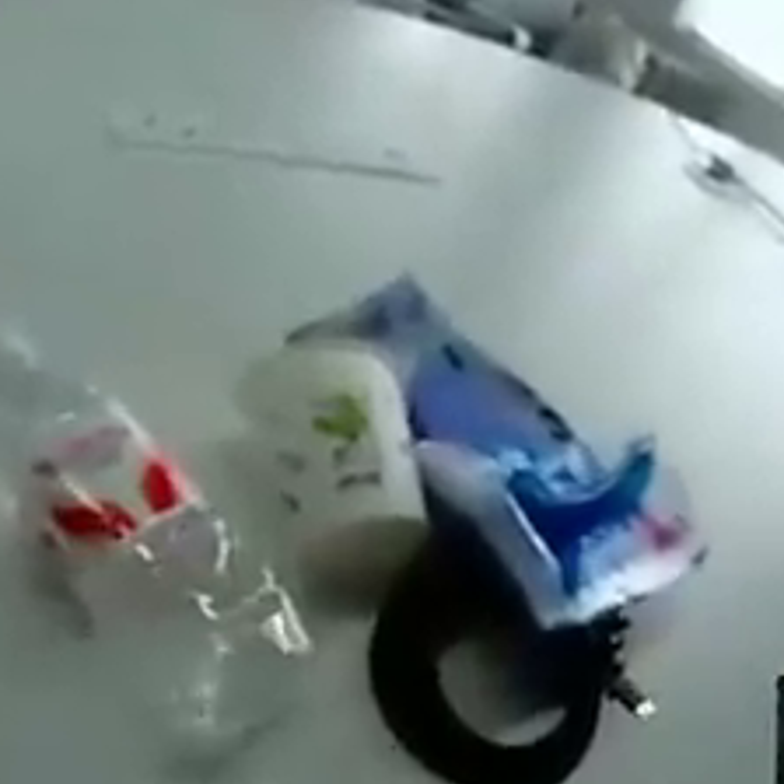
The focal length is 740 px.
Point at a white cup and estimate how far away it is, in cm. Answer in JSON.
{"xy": [327, 407], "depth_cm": 29.2}
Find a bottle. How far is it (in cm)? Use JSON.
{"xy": [162, 547], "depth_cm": 22.7}
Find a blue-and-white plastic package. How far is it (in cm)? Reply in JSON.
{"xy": [589, 537], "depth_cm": 31.1}
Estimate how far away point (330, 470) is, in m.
0.279
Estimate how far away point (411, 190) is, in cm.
62.2
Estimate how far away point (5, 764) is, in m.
0.197
